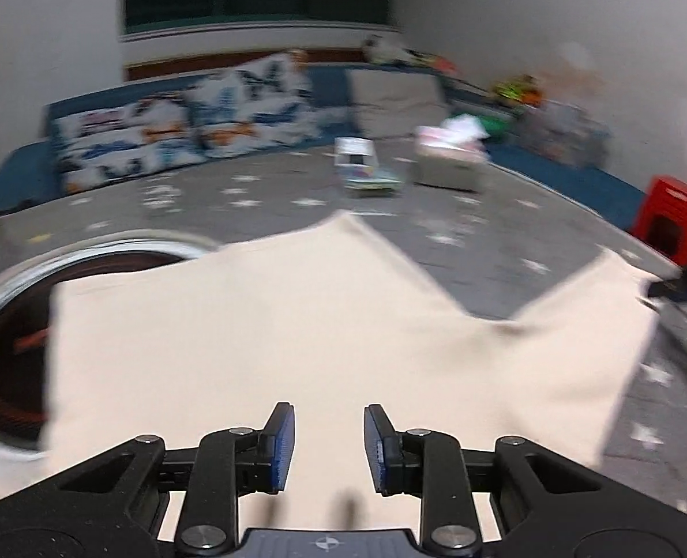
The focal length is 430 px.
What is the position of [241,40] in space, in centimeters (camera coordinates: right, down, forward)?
(-61.1, -149.5, 231.7)

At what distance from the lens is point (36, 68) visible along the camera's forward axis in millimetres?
1461

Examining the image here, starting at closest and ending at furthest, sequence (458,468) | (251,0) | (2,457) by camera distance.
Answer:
(458,468) < (2,457) < (251,0)

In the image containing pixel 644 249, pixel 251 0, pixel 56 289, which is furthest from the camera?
pixel 251 0

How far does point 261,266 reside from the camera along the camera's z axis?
34.4 cm

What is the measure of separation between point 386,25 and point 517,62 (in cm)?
128.5

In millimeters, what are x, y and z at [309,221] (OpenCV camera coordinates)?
(-34, -59, 435)

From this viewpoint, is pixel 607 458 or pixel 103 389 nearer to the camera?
pixel 607 458

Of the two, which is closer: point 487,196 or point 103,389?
point 103,389

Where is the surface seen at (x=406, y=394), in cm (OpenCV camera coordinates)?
(3.5, 6.3, 22.9)

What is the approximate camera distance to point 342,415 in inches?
8.54

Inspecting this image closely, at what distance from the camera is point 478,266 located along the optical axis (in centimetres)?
36.9

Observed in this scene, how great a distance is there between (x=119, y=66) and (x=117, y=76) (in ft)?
0.178

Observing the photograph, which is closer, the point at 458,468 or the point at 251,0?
the point at 458,468

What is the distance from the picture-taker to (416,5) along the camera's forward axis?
271.9cm

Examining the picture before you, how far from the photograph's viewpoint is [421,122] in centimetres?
227.7

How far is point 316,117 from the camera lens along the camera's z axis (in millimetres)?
2171

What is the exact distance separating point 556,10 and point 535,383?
247.9cm

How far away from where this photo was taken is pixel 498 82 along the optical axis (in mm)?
2359

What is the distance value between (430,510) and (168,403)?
19.2 centimetres

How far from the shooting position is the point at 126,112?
1.636 m

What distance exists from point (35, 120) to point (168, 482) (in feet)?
7.299

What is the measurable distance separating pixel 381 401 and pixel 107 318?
205 mm
